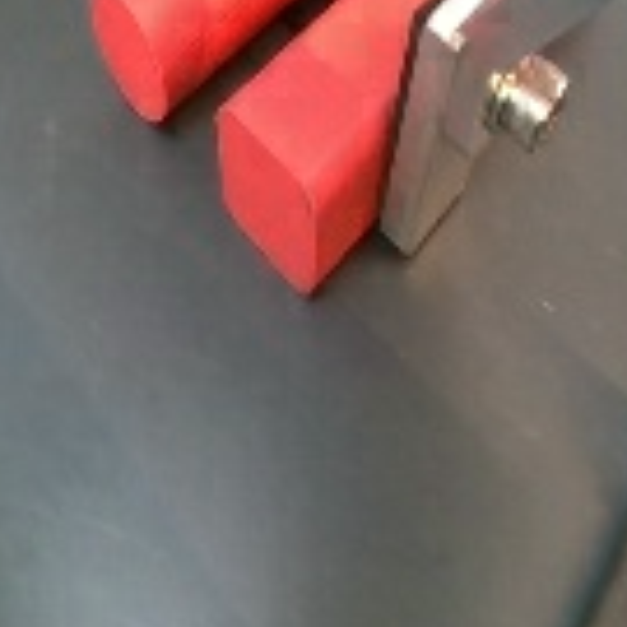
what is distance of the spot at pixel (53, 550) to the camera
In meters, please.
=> 0.112 m from the camera.
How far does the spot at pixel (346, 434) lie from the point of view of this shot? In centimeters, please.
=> Roughly 12.3 cm.
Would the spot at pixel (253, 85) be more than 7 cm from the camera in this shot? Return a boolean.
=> true
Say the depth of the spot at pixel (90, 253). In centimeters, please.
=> About 13.5 cm.
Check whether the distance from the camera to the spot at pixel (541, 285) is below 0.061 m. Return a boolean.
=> false
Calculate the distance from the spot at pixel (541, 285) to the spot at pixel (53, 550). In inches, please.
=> Close to 3.6 in.
